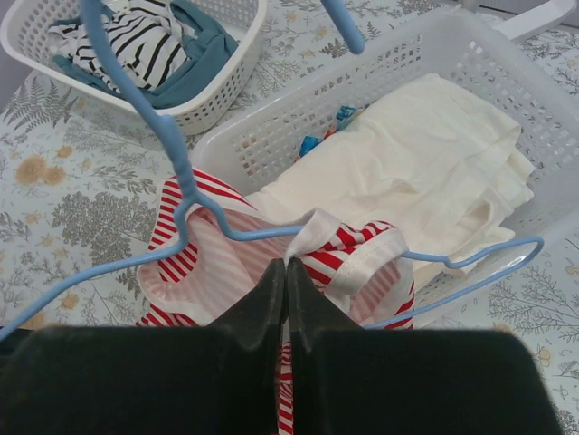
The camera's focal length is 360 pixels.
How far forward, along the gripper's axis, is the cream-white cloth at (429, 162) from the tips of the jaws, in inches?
8.5 in
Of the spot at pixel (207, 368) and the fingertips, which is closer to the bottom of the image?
the spot at pixel (207, 368)
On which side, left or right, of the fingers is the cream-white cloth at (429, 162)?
right
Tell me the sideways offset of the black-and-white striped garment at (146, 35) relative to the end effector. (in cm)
left 17.8 cm
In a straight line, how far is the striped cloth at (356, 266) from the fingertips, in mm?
29 mm
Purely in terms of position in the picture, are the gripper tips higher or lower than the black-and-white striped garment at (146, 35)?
lower
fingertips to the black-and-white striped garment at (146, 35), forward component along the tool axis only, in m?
0.374 m
